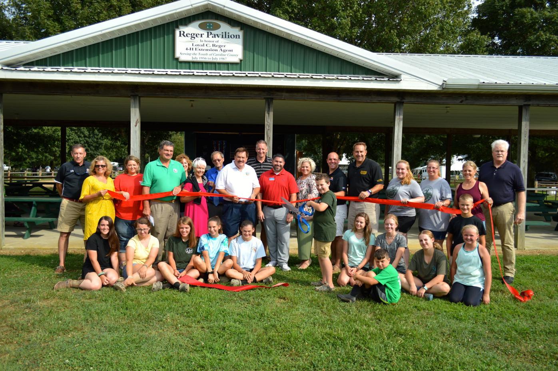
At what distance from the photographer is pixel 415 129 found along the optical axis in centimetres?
1454

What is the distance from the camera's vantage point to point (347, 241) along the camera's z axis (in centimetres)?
523

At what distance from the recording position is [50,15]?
21.5 metres

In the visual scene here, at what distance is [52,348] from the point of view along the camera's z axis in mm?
3373

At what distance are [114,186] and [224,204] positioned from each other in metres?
1.56

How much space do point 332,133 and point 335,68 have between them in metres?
9.03

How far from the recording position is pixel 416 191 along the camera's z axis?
17.6 feet

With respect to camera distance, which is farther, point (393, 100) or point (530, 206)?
point (530, 206)

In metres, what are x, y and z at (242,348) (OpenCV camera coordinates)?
(-0.32, 1.40, 3.41)

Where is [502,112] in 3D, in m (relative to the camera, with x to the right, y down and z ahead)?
(5.70, -1.85, 10.12)

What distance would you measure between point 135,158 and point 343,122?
9263 millimetres

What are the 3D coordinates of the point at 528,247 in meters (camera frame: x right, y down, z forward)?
(5.00, 1.24, 7.94)

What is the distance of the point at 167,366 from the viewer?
3.11 metres

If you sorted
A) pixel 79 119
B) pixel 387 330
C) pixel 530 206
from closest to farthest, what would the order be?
pixel 387 330, pixel 530 206, pixel 79 119

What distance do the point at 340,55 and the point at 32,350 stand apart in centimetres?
634

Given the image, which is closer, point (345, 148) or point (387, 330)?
point (387, 330)

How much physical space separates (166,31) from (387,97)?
4266 millimetres

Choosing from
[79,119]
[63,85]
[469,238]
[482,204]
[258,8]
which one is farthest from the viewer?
[258,8]

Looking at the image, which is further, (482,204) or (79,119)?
(79,119)

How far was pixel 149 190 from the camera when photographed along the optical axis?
18.0ft

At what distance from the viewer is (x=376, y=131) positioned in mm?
14836

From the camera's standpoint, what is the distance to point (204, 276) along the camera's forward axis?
5.29 metres

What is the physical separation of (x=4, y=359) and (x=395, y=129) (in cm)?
673
